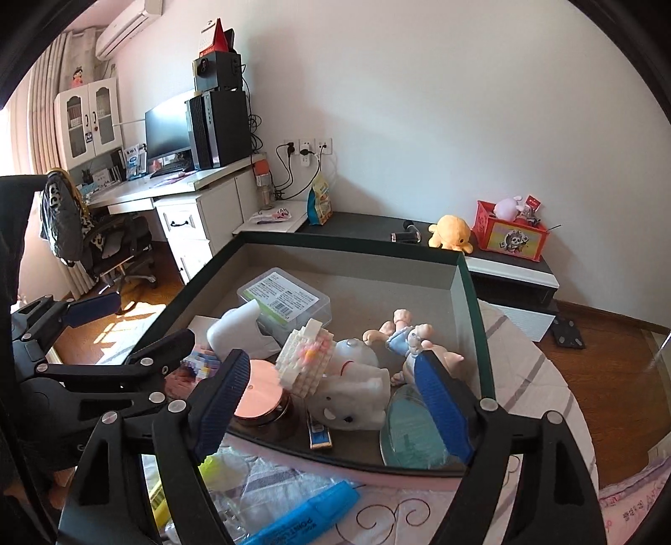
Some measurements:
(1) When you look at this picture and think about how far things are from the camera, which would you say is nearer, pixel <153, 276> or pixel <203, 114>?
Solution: Pixel <203, 114>, by the look of it.
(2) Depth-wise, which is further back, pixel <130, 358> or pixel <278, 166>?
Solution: Pixel <278, 166> is farther.
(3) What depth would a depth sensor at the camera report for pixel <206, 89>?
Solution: 799 millimetres, roughly.
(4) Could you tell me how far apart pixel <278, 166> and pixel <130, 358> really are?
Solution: It's about 1328 millimetres.
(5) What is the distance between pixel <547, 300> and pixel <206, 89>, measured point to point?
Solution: Roughly 1768 millimetres.
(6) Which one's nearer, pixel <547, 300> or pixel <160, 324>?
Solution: That would be pixel <160, 324>.
